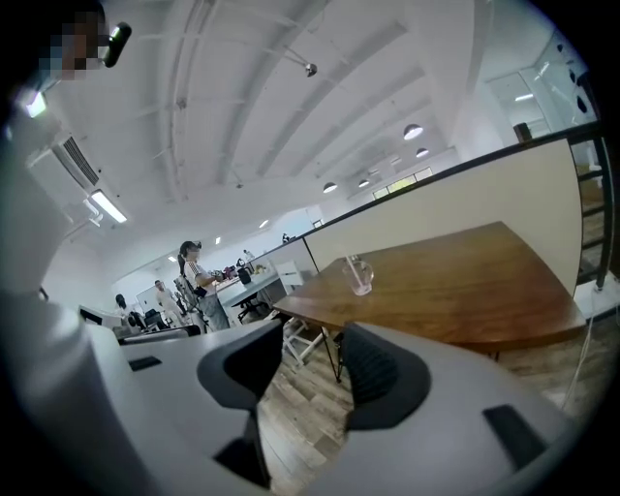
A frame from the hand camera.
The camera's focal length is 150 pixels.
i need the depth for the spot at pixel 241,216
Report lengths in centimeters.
Roughly 427.8 centimeters.
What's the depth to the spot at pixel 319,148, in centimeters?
Around 414.6 centimeters.
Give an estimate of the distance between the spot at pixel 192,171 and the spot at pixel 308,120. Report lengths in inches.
My estimate is 123.2 inches.
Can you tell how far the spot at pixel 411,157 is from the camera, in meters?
The depth is 4.464 meters.
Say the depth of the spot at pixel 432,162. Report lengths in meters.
4.051 meters from the camera.
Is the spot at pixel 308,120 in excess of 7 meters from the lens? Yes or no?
No.
